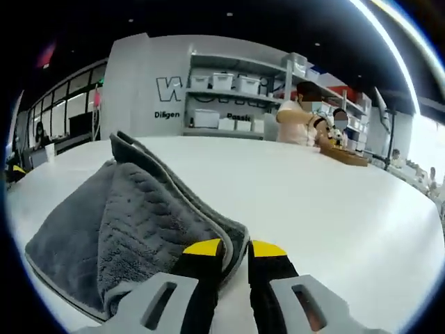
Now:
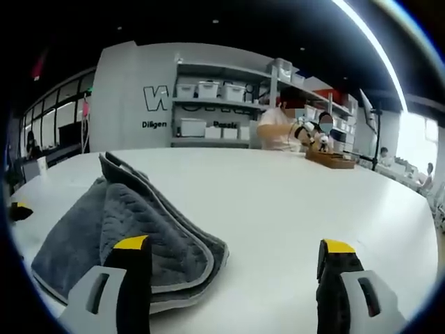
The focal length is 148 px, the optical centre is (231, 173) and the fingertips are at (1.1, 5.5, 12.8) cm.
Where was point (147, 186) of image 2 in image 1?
[160, 166]
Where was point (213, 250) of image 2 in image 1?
[232, 236]
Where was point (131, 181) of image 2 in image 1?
[142, 160]
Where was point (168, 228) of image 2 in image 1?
[182, 211]
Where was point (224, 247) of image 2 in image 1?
[245, 231]
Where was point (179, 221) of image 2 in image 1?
[194, 204]
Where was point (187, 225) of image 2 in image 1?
[203, 208]
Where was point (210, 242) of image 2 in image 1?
[228, 227]
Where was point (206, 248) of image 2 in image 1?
[224, 234]
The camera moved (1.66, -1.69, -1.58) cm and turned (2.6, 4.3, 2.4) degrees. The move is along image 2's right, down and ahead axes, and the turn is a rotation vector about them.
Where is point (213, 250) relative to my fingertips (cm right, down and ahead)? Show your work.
Same point in image 1: (232, 236)
Lens distortion: too large to triangulate
Estimated depth ≈ 16.9 cm
Right of the camera ≈ -2.2 cm
Down from the camera ≈ 9.9 cm
From the fingertips = (right, down, depth) - fingertips = (-2.2, 9.9, 16.9) - (1.1, 5.5, 12.8) = (-3.3, 4.4, 4.1) cm
Would the fingertips close on that exact spot? no
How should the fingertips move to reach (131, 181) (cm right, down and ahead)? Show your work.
Same point in image 1: (142, 160)
Lens distortion: noticeable, but triangulation still works here
Corrected for the turn = (142, 160) rotated by (-2.6, -4.3, -2.4) degrees = (126, 170)
Disparity in y = 170 - 181 = -11 px
Pixels from centre = 170 - 173 = -3 px
Depth = (focal length · move down - pixels from centre · move ahead) / disparity = (148 · (-1.69) - (-3) · (-1.58)) / (-11) = (-250.12 - 4.74) / (-11) = -254.86 / (-11) = 23.2 cm
Right of the camera ≈ -18.9 cm
Down from the camera ≈ 1.5 cm
From the fingertips = (right, down, depth) - fingertips = (-18.9, 1.5, 23.2) - (1.1, 5.5, 12.8) = (-20.0, -4.0, 10.4) cm
Would the fingertips close on that exact spot? no
